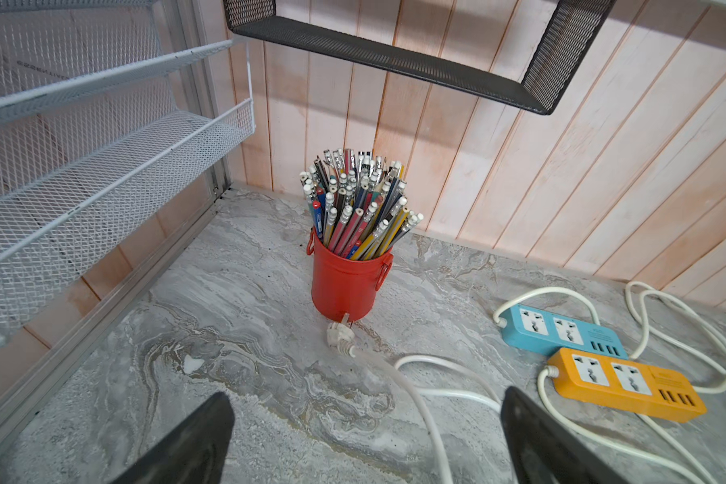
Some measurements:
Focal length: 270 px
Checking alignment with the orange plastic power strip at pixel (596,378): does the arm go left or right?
right
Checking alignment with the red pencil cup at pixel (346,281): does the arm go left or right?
left
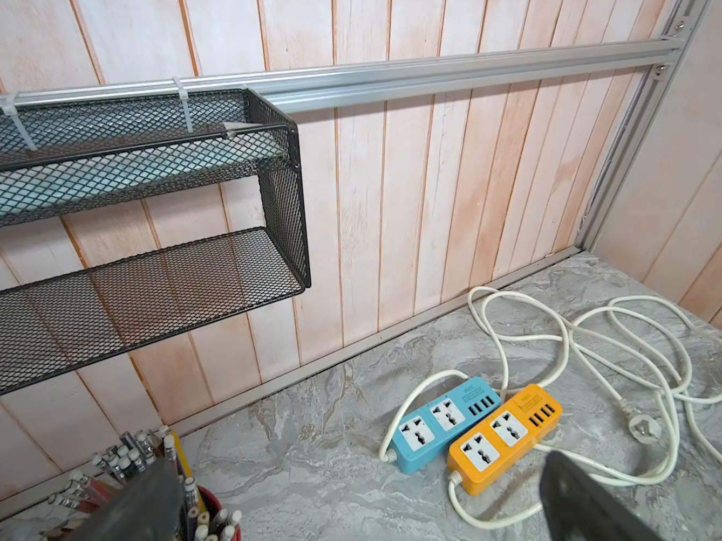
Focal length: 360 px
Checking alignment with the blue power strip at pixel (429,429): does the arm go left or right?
right
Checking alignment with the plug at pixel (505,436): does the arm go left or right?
right
